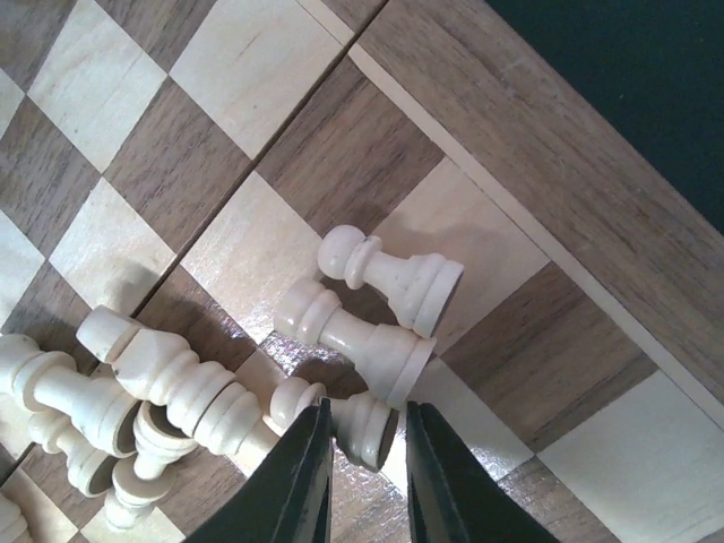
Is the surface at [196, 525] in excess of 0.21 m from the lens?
no
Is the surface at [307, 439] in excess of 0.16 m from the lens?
no
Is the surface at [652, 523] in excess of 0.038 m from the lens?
yes
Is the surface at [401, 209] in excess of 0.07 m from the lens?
yes
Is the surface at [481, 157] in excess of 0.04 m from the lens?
yes
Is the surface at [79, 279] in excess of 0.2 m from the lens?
no
